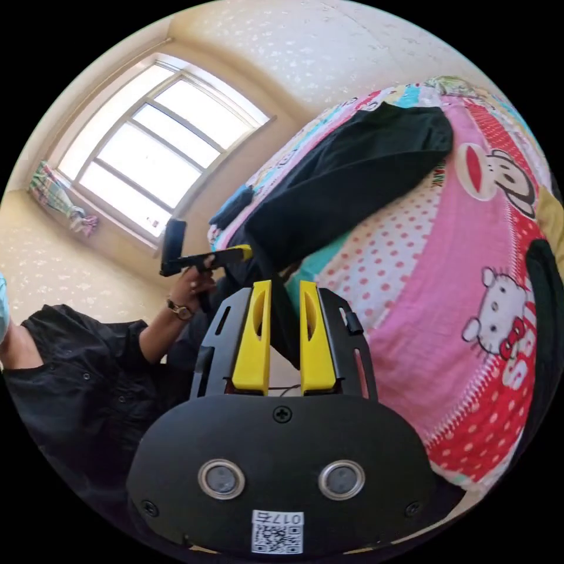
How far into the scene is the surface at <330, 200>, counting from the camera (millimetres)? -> 191 millimetres
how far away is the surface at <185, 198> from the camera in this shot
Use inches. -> 46.5 inches
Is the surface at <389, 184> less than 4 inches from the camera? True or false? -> False
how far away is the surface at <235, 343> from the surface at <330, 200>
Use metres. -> 0.201 metres
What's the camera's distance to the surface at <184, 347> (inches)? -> 15.5 inches
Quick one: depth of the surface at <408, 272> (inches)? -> 5.0 inches
